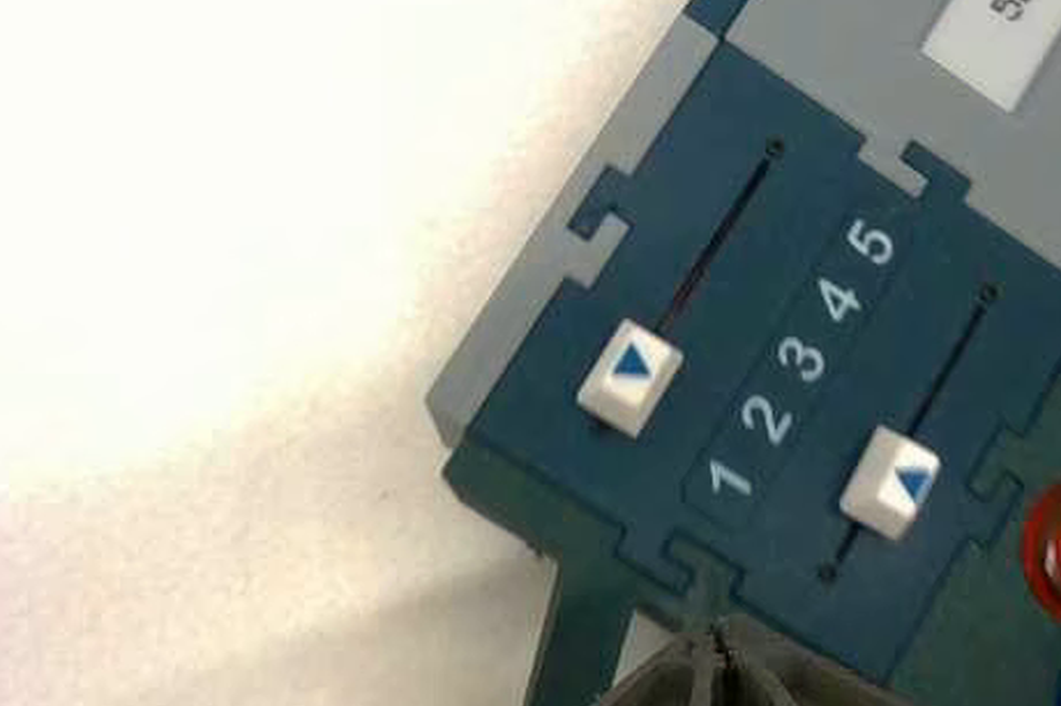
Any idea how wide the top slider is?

1.4 cm

